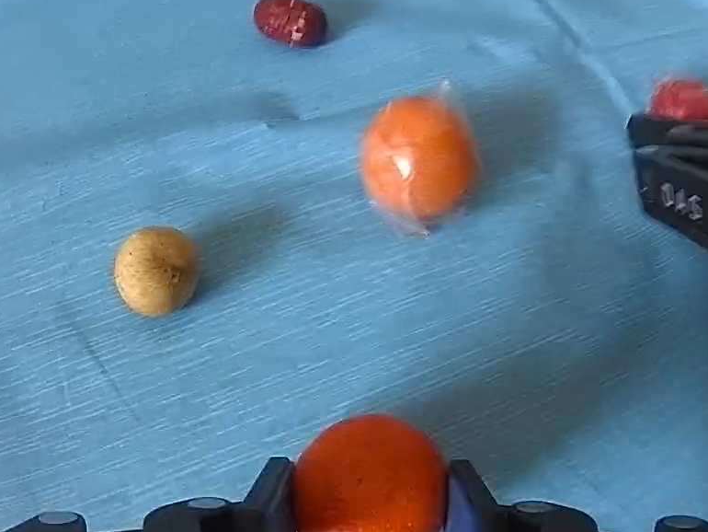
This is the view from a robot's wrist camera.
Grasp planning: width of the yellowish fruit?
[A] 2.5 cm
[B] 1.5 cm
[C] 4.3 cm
[A]
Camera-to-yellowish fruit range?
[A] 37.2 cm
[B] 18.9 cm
[B]
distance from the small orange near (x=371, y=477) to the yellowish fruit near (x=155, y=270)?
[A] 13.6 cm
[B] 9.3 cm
[B]
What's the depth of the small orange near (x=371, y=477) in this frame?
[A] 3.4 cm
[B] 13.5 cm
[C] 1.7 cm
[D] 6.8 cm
[B]
